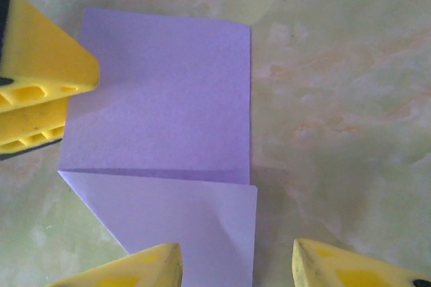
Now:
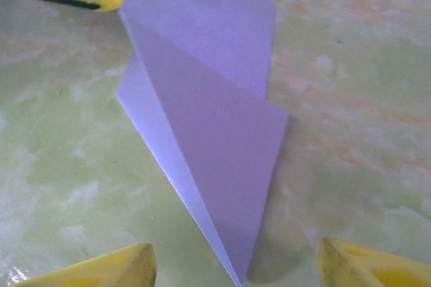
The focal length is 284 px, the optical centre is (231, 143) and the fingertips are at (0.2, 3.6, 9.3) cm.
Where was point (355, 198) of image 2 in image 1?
[367, 168]
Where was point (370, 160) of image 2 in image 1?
[369, 117]
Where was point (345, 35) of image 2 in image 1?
out of view
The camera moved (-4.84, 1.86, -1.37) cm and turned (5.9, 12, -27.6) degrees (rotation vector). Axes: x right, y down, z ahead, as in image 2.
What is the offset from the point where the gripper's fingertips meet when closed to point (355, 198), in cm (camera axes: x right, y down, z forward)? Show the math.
Same point in image 1: (367, 168)
Lens distortion: small
Without the rotation = (367, 168) rotated by (-5.9, -12, 27.6) degrees = (272, 239)
Shift in x = 272 - 355 = -83 px
Pixels from centre = 272 - 231 = 41 px
Depth = (focal length · move right - pixels from centre · move ahead) / shift = (284 · (-4.84) - 41 · (-1.37)) / (-83) = (-1374.56 - (-56.17)) / (-83) = -1318.39 / (-83) = 15.9 cm
Right of the camera = (x - centre x) · depth / focal length = (355 - 231) · 15.9 / 284 = 6.9 cm
Down from the camera = (y - centre y) · depth / focal length = (198 - 143) · 15.9 / 284 = 3.1 cm
From the fingertips = (right, down, depth) - fingertips = (6.9, 3.1, 15.9) - (0.2, 3.6, 9.3) = (6.7, -0.5, 6.6) cm
Between the fingers? no
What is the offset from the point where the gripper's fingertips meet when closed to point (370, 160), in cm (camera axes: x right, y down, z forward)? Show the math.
Same point in image 1: (369, 117)
Lens distortion: small
Without the rotation = (369, 117) rotated by (-5.9, -12, 27.6) degrees = (294, 195)
Shift in x = 294 - 370 = -76 px
Pixels from centre = 294 - 231 = 63 px
Depth = (focal length · move right - pixels from centre · move ahead) / shift = (284 · (-4.84) - 63 · (-1.37)) / (-76) = (-1374.56 - (-86.31)) / (-76) = -1288.25 / (-76) = 17.0 cm
Right of the camera = (x - centre x) · depth / focal length = (370 - 231) · 17.0 / 284 = 8.3 cm
Down from the camera = (y - centre y) · depth / focal length = (160 - 143) · 17.0 / 284 = 1.0 cm
From the fingertips = (right, down, depth) - fingertips = (8.3, 1.0, 17.0) - (0.2, 3.6, 9.3) = (8.1, -2.6, 7.7) cm
Between the fingers? no
